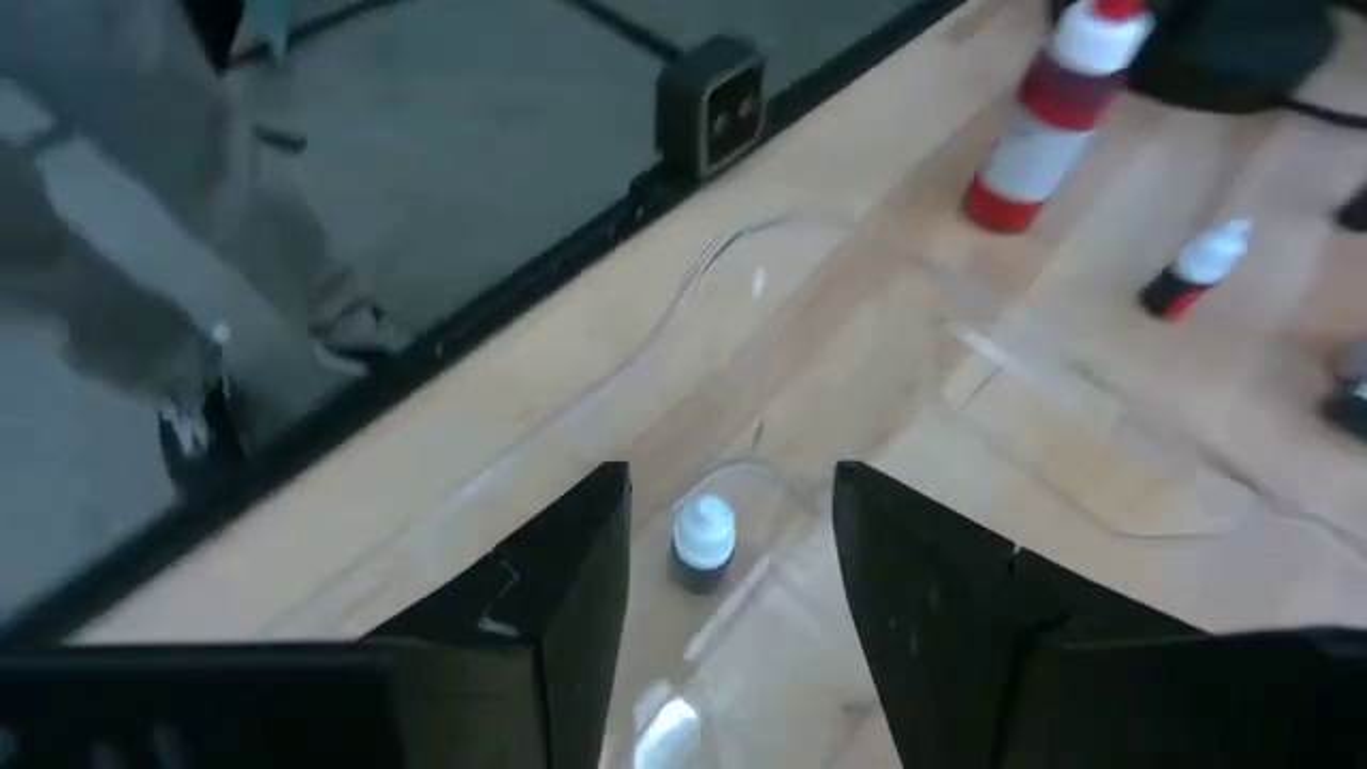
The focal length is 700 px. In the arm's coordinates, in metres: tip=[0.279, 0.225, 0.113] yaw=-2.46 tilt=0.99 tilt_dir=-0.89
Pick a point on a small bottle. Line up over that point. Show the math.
Small bottle: at (1207, 259)
Where the gripper would land: (715, 684)
Offset right in the image: about 0.198 m
Offset up in the image: about 0.149 m
Image right, in the arm's axes = (cos(yaw), sin(yaw)) = (cos(-2.46), sin(-2.46)) = (-0.777, -0.630)
Image up, in the arm's axes = (-sin(yaw), cos(yaw)) = (0.630, -0.777)
Move = offset right * image right + offset up * image up = 0.198 * (-0.777, -0.630) + 0.149 * (0.630, -0.777) = (-0.060, -0.241) m
New position = tip + move = (0.279, 0.225) + (-0.060, -0.241) = (0.219, -0.016) m
Length of the move = sqrt((-0.060)^2 + (-0.241)^2) = 0.248 m
Lined up already (within 0.02 m)? 0.248 >= 0.02, so no
